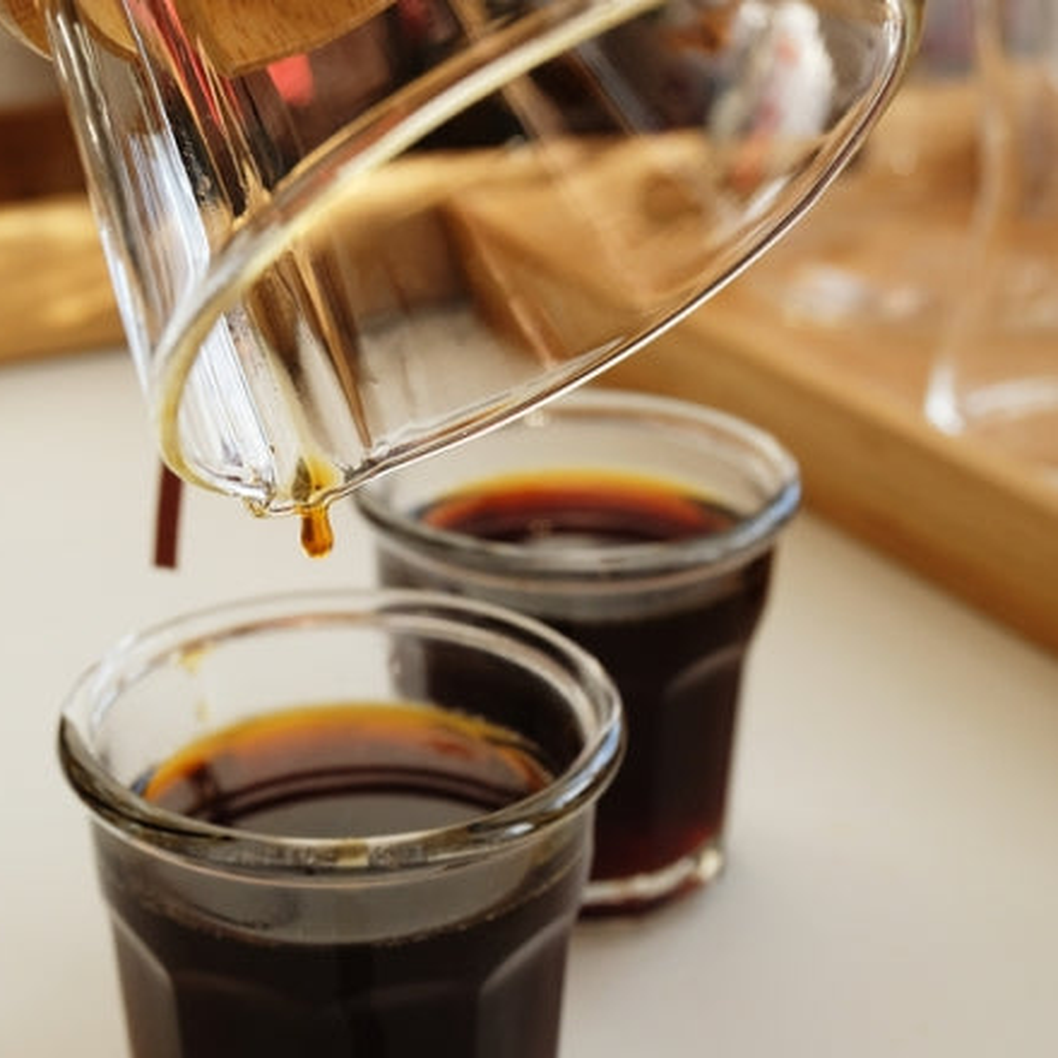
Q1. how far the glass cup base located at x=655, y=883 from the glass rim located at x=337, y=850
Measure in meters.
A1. 0.125

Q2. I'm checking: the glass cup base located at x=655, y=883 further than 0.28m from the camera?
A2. yes

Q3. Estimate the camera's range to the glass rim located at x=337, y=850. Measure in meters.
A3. 0.404

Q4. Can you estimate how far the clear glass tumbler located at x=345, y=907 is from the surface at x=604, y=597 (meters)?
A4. 0.104

